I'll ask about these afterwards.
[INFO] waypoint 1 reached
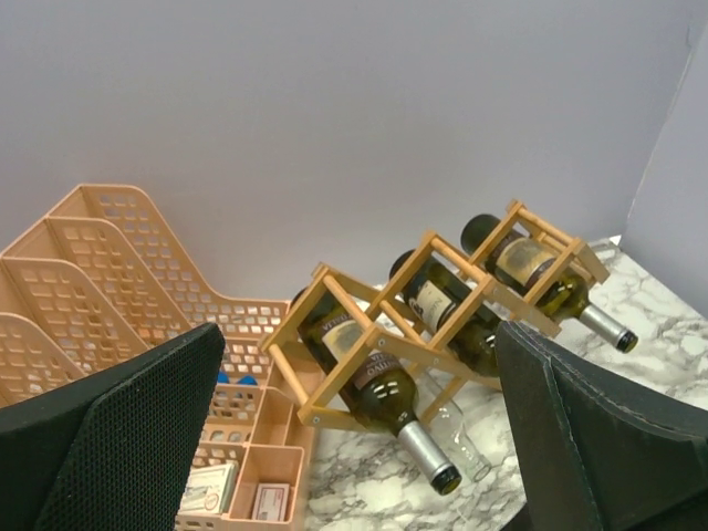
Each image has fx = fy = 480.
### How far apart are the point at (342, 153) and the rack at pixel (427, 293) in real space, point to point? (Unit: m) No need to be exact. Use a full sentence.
Taking depth into account, the point at (342, 153) and the rack at pixel (427, 293) are 0.26 meters apart.

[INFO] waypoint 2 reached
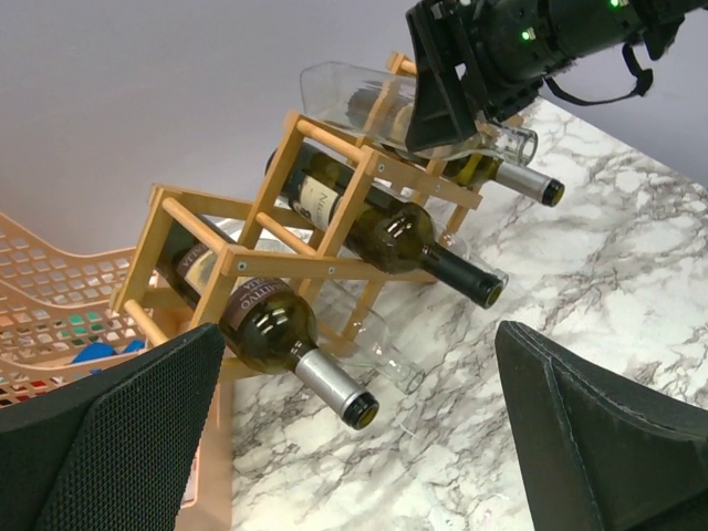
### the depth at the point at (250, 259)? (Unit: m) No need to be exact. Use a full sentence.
From the viewpoint of this photo, the point at (250, 259) is 0.37 meters away.

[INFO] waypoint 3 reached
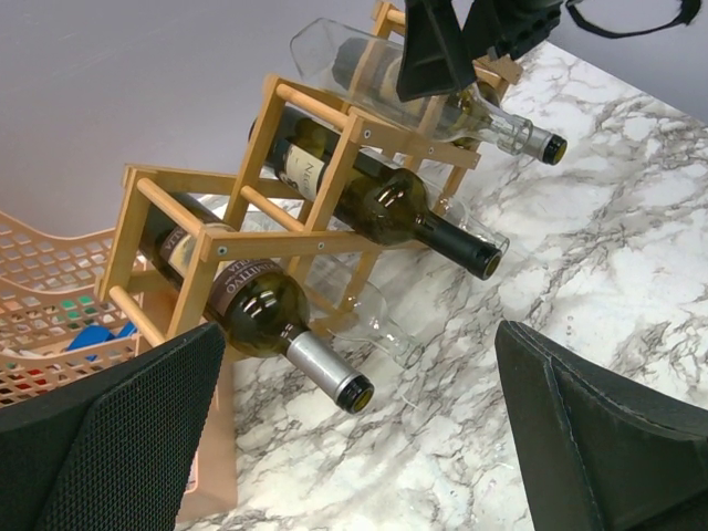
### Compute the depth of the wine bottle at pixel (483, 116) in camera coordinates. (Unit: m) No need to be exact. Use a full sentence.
The range from the camera to the wine bottle at pixel (483, 116) is 0.45 meters.

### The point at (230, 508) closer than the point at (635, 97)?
Yes.

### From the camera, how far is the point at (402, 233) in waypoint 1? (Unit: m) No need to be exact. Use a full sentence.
Measured from the camera, the point at (402, 233) in waypoint 1 is 0.84 meters away.

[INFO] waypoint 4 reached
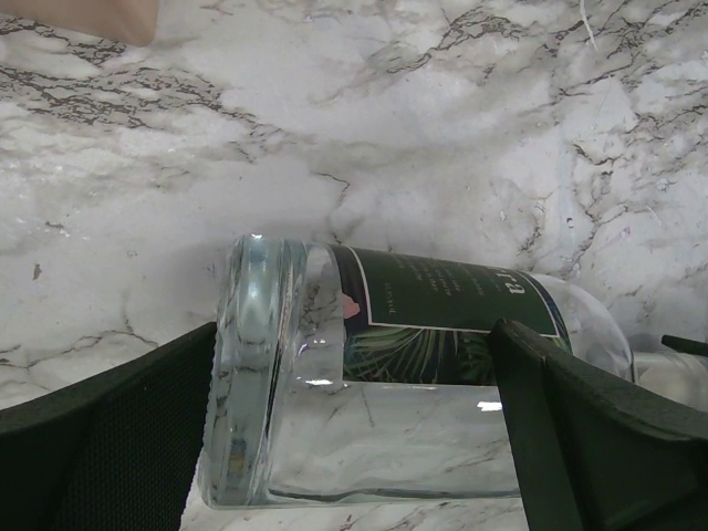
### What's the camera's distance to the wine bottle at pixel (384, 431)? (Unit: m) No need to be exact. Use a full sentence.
The wine bottle at pixel (384, 431) has a depth from the camera of 0.14 meters.

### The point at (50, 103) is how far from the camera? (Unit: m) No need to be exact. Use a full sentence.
The distance between the lens and the point at (50, 103) is 0.18 meters.

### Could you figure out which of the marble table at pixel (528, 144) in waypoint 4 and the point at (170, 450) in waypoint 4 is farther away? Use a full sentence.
Of the marble table at pixel (528, 144) in waypoint 4 and the point at (170, 450) in waypoint 4, the camera is farther from the marble table at pixel (528, 144) in waypoint 4.

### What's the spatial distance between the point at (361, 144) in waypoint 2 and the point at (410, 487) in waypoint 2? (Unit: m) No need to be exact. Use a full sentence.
Between the point at (361, 144) in waypoint 2 and the point at (410, 487) in waypoint 2, the distance is 0.35 meters.

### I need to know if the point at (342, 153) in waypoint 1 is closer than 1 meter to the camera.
Yes.

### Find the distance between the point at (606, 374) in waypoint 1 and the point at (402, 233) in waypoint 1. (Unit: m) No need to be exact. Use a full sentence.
The estimated distance from the point at (402, 233) in waypoint 1 to the point at (606, 374) in waypoint 1 is 0.75 meters.

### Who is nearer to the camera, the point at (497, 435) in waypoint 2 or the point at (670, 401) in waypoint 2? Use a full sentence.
Between the point at (670, 401) in waypoint 2 and the point at (497, 435) in waypoint 2, the nearer to the camera turns out to be the point at (670, 401) in waypoint 2.

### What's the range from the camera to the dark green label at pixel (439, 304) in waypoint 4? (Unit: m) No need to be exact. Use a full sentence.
Seen from the camera, the dark green label at pixel (439, 304) in waypoint 4 lies at a depth of 0.15 meters.

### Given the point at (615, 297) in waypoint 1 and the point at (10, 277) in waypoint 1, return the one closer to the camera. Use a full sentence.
Of the point at (10, 277) in waypoint 1 and the point at (615, 297) in waypoint 1, the one nearer the lens is the point at (10, 277) in waypoint 1.

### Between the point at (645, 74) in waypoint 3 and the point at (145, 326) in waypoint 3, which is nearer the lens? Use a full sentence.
Depth-wise, of the point at (145, 326) in waypoint 3 and the point at (645, 74) in waypoint 3, the nearer is the point at (145, 326) in waypoint 3.

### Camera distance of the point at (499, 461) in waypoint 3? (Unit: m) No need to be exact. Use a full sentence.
The point at (499, 461) in waypoint 3 lies at roughly 0.44 meters from the camera.

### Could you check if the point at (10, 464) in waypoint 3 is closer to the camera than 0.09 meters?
Yes.

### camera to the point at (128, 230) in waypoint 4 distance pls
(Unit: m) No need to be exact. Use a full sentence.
The camera is separated from the point at (128, 230) in waypoint 4 by 0.20 meters.

